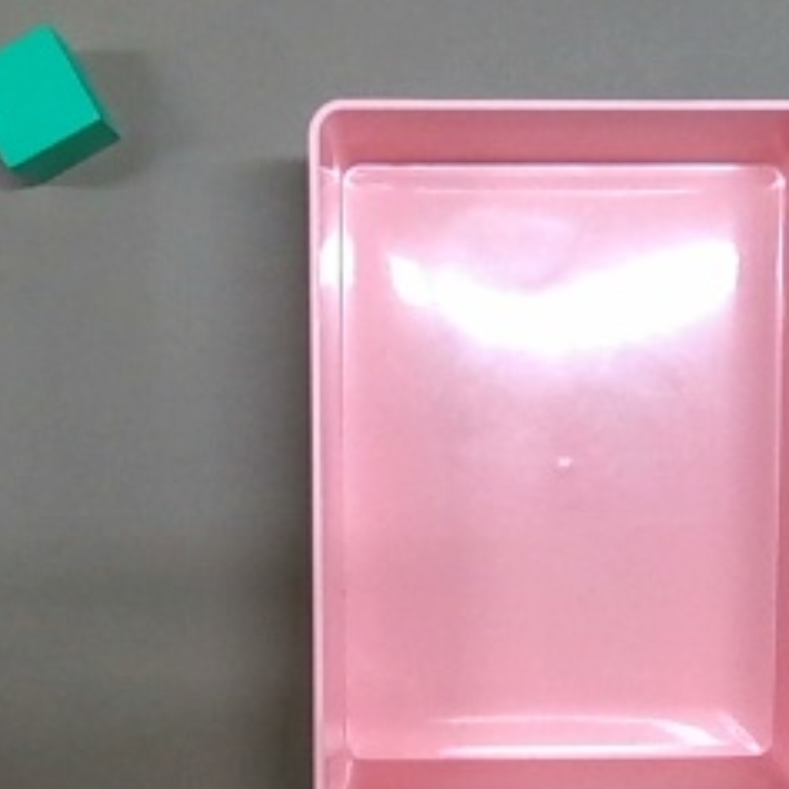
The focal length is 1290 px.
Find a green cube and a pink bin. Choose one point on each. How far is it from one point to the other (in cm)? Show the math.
Green cube: at (34, 101), depth ≈ 58.2 cm
Pink bin: at (597, 314), depth ≈ 63.9 cm
Offset in the image plane ≈ 27.8 cm
Depth offset = 63.9 - 58.2 = 5.7 cm
Straight-line distance = sqrt(offset in the image plane^2 + depth offset^2) = sqrt(27.8^2 + 5.7^2) = 28.4 cm
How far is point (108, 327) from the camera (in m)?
0.639
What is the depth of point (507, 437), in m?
0.645
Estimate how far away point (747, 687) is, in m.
0.658
